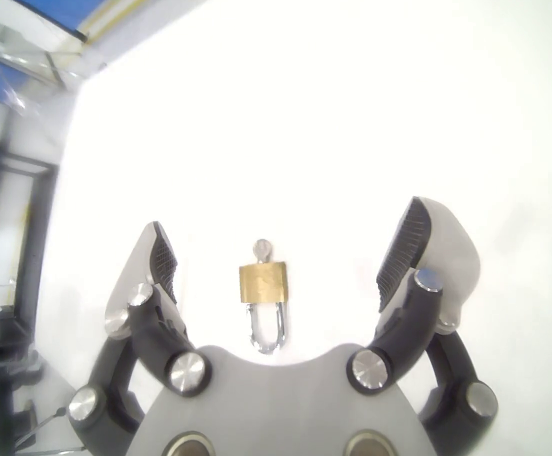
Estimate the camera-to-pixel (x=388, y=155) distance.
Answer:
17.6 cm
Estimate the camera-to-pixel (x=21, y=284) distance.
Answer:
109.0 cm
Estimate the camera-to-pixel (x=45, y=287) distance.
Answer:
49.8 cm
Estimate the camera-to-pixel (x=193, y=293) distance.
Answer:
26.9 cm
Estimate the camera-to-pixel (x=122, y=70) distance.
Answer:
41.7 cm
